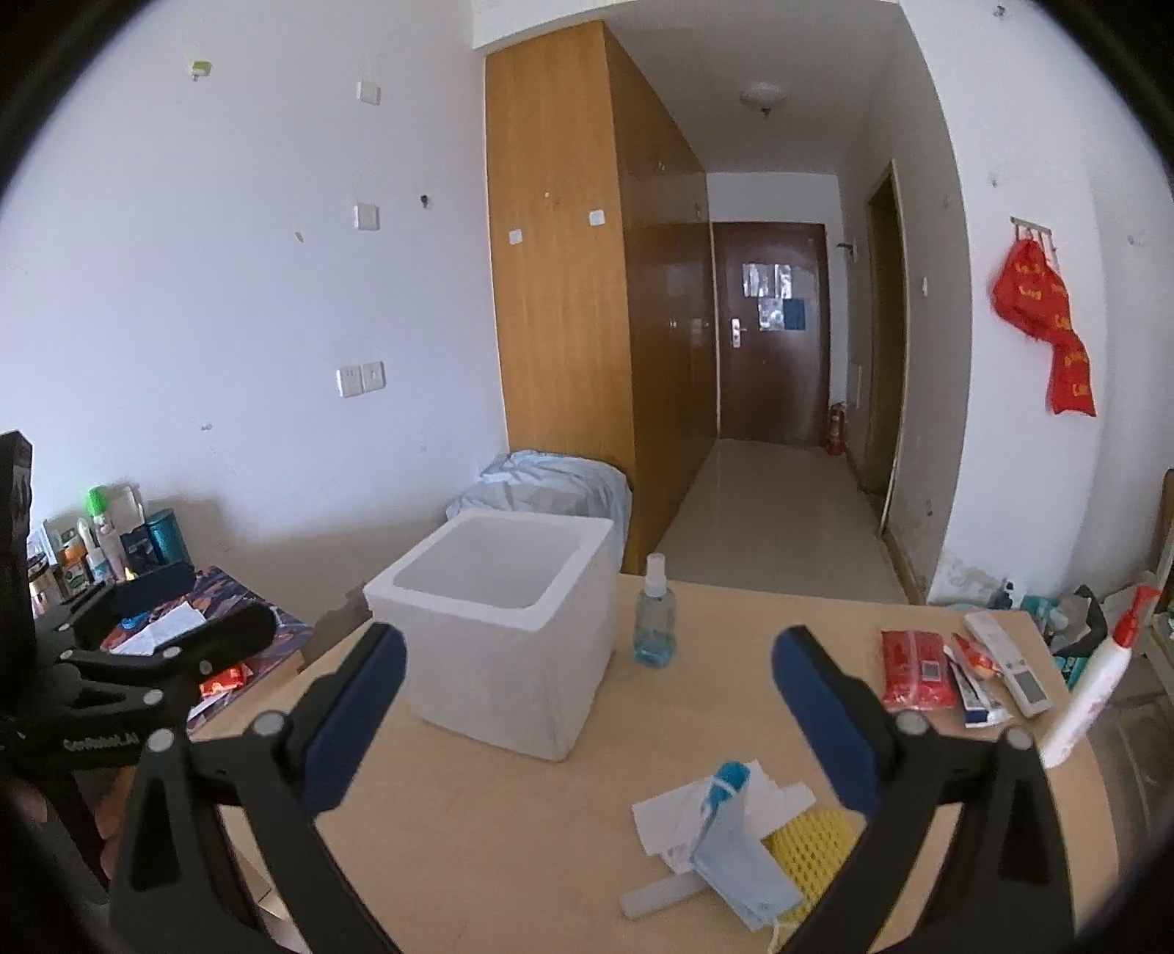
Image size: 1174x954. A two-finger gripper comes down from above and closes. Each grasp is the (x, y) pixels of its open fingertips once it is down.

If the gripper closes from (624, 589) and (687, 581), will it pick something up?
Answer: No

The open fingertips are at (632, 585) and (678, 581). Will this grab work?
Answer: Yes

